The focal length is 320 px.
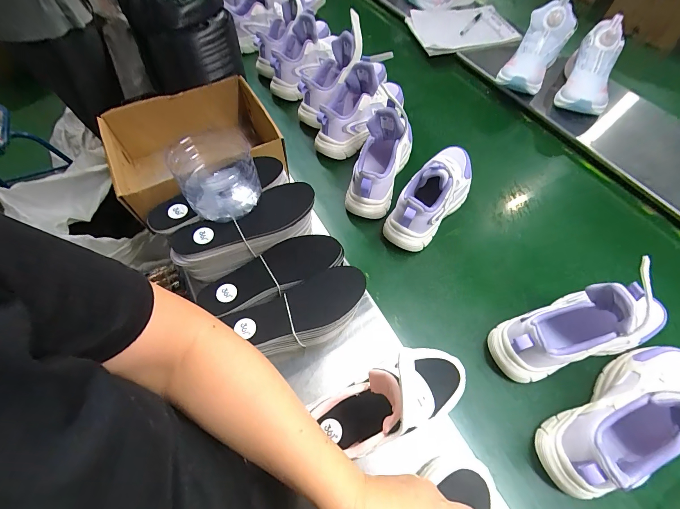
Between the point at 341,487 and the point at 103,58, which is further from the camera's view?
the point at 103,58

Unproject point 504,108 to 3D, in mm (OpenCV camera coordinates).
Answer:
(391, -349, 762)

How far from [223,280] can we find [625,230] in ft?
2.428

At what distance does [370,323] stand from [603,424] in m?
0.282

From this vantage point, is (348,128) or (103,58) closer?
(348,128)

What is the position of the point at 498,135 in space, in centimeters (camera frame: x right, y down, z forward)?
(38.6, -29.0, 77.7)

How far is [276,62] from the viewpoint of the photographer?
2.262 feet

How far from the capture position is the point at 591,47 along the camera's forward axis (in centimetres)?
65.4

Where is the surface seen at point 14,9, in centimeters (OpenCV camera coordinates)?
(-73.8, -55.8, 72.6)

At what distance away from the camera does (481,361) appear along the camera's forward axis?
1.516ft

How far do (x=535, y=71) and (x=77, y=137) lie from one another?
1.813 m

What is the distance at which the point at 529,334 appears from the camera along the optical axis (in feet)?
1.256

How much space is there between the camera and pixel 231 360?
253mm

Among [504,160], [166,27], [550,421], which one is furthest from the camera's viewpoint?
[504,160]

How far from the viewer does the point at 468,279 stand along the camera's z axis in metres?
0.536

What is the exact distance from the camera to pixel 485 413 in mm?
431

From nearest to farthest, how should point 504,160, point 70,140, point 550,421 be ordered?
point 550,421
point 504,160
point 70,140

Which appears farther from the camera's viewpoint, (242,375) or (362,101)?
(362,101)

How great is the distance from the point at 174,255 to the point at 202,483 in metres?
0.298

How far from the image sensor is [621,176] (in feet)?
2.034

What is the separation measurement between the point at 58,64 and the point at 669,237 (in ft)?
4.915

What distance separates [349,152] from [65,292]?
55.5 cm

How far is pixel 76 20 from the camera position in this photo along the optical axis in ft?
2.700
